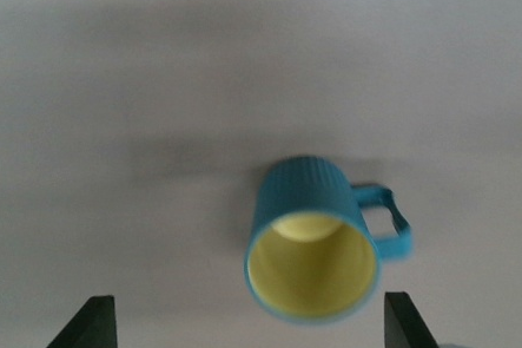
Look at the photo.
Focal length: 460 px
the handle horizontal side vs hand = right
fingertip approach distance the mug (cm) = 18.2
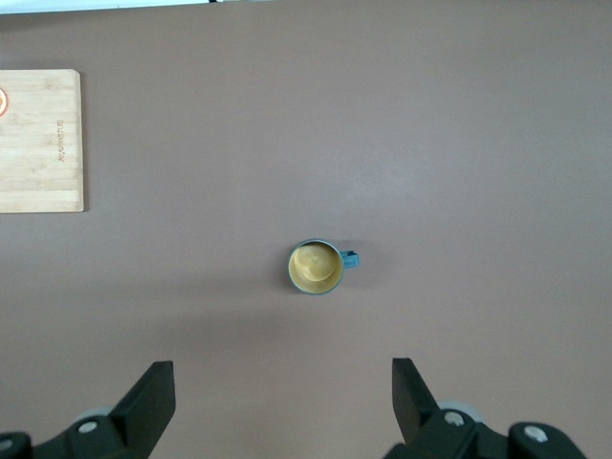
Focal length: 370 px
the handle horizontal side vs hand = right
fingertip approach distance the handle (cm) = 42.8
